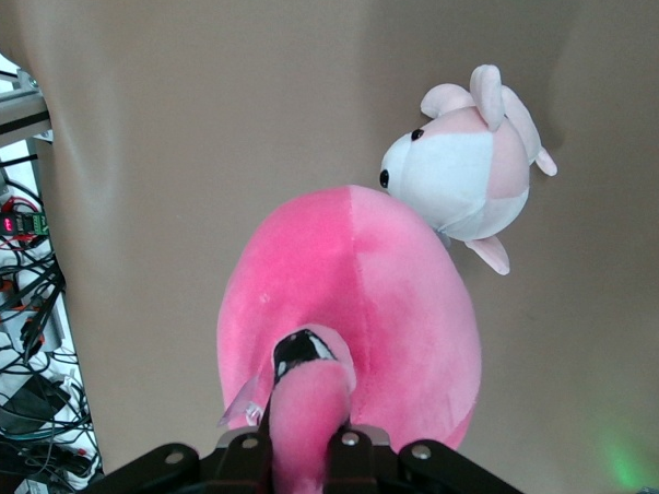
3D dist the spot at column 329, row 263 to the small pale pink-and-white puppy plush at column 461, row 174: 17.7 cm
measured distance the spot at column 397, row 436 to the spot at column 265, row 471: 6.8 cm
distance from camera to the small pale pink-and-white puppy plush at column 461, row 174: 29.9 cm
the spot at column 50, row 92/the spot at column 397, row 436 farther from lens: the spot at column 50, row 92
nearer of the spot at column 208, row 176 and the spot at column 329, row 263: the spot at column 329, row 263
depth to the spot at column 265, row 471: 10.5 cm
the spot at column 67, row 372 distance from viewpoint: 77.5 cm
